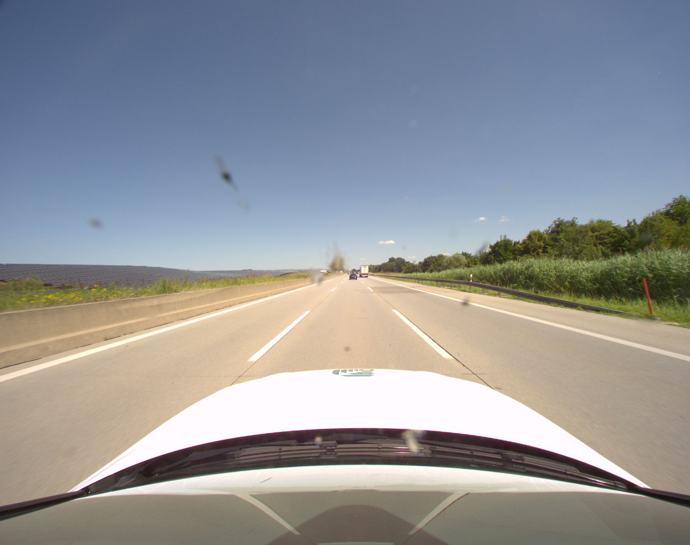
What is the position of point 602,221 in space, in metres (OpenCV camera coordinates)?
(36.58, -7.10, 37.39)

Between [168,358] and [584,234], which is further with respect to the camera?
[584,234]

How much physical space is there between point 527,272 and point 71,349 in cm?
2318

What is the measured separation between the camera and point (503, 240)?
55412 millimetres

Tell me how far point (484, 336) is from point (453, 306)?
5572mm

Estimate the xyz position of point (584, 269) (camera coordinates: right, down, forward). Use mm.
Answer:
(13257, -54, 14566)

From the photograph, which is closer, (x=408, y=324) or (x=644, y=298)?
(x=408, y=324)

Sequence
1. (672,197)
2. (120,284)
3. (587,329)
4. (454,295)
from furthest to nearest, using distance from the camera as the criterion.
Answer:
(672,197) → (454,295) → (120,284) → (587,329)

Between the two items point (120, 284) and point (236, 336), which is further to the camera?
point (120, 284)

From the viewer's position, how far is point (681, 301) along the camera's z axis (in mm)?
10050

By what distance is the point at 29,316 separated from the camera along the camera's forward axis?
4884 mm

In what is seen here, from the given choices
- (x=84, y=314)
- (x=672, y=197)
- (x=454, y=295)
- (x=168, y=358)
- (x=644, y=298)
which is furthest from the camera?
(x=672, y=197)

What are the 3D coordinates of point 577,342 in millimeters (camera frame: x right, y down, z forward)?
(4727, 1476, 5360)

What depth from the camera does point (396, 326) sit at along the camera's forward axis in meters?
7.34

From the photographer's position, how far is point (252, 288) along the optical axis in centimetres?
1578

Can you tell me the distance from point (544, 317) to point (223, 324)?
1014cm

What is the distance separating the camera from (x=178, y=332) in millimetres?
6938

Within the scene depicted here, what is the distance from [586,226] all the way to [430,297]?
3172cm

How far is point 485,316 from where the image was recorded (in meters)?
8.68

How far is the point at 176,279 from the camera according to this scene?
10.5m

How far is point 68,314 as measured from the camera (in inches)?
219

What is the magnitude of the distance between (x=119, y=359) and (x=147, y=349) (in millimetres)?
642

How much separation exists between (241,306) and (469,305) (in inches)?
418
